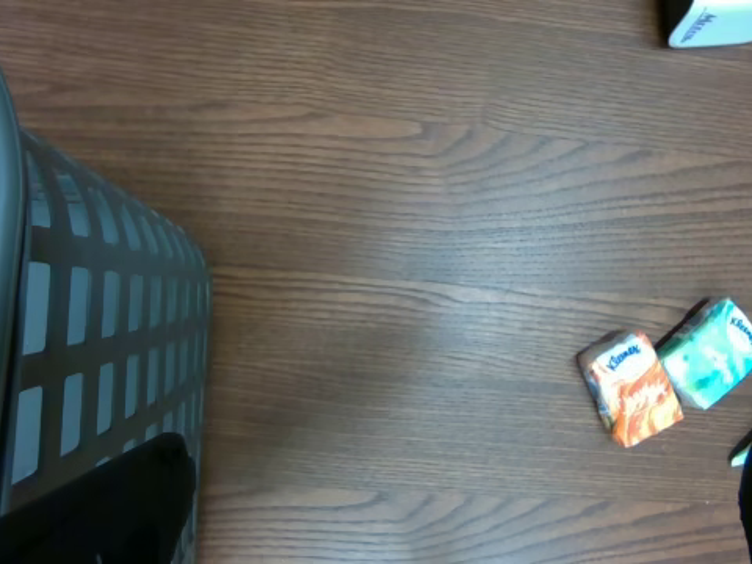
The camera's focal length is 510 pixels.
Lengthwise, the orange packet comes in at around eighty millimetres.
